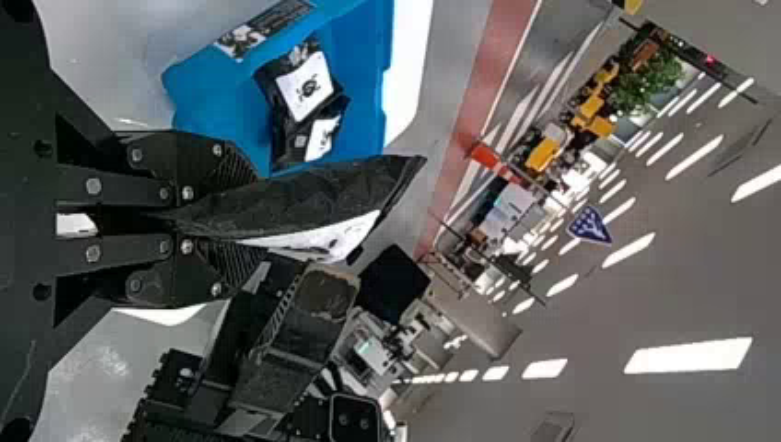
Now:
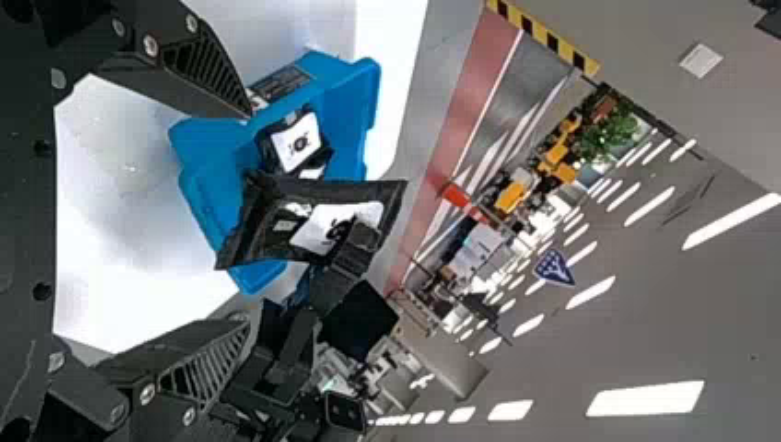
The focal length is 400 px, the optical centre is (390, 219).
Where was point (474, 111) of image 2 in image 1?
[502, 64]
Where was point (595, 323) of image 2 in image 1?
[633, 281]
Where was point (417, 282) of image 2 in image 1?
[447, 245]
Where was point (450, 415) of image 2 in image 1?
[484, 373]
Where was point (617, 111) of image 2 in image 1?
[659, 56]
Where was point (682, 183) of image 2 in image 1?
[732, 130]
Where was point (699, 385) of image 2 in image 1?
[746, 342]
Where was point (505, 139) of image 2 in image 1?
[536, 93]
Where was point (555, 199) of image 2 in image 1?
[589, 156]
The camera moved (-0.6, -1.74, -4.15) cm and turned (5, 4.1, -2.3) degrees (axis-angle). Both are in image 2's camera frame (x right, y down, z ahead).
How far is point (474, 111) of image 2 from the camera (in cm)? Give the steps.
Same point in image 1: (502, 64)
Lens distortion: small
Without the rotation = (502, 64) rotated by (-5, -4.1, 2.3) degrees = (474, 109)
Parallax in y = 109 - 111 = -2 px, too small to triangulate
Estimated depth ≈ 392.6 cm
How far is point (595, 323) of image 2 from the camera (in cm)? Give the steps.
Same point in image 1: (633, 281)
Lens distortion: small
Without the rotation = (633, 281) rotated by (-5, -4.1, 2.3) degrees = (596, 323)
Parallax in x = 596 - 595 = 1 px, too small to triangulate
Estimated depth ≈ 488.3 cm
